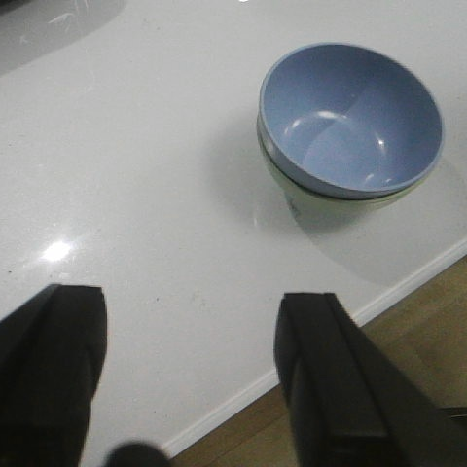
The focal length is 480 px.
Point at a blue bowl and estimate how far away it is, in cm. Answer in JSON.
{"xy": [351, 125], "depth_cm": 40.2}
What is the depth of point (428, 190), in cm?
38.6
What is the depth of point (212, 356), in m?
0.339
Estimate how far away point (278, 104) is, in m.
0.384
